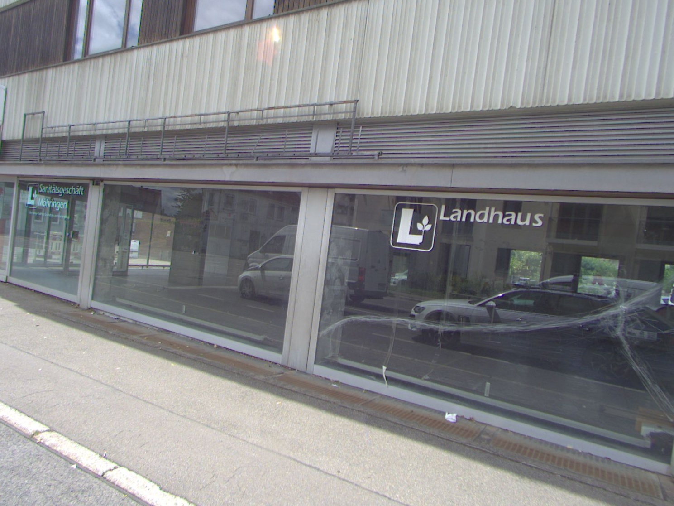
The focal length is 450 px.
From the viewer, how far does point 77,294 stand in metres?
8.28

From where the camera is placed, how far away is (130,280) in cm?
1234

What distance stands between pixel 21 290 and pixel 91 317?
3086 millimetres

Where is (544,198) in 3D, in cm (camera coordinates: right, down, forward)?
(200, -51, 446)

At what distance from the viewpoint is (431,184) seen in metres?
4.61

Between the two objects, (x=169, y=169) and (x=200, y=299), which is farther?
(x=200, y=299)

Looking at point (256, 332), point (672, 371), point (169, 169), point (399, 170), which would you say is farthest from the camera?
point (672, 371)

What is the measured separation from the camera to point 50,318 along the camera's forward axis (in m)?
7.02

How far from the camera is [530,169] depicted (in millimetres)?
4170

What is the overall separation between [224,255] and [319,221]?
14.7m

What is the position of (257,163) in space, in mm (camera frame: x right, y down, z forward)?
(-1018, -1096, 5708)

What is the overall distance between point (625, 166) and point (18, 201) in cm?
1090

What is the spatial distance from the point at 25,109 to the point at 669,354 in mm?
16777

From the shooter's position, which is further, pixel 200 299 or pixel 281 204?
pixel 281 204

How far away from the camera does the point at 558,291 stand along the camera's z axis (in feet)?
45.8

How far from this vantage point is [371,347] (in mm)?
7292

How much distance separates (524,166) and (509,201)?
1.40 ft

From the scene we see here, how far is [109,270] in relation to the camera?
325 inches

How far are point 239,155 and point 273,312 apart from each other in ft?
14.5

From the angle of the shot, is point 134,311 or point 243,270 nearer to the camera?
point 134,311

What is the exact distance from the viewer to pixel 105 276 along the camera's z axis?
8214 millimetres

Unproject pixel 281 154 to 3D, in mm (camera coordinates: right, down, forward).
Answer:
(-732, -1235, 5869)

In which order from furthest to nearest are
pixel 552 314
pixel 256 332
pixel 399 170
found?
pixel 552 314
pixel 256 332
pixel 399 170
